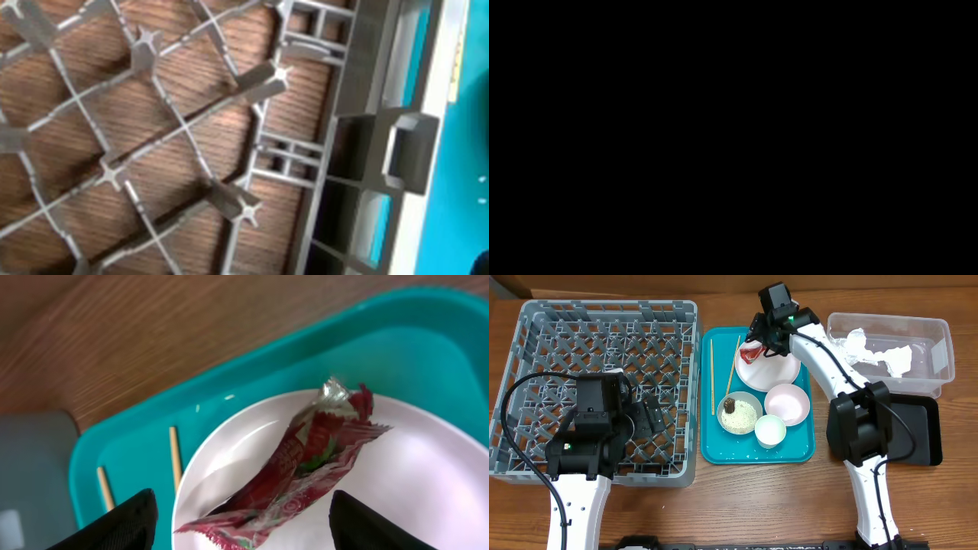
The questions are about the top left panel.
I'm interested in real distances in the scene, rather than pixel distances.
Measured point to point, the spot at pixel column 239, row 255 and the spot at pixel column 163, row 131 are 0.072m apart.
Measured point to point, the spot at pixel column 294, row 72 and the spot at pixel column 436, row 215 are 0.106m apart.
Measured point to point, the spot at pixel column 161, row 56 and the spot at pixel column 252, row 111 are 0.054m apart.
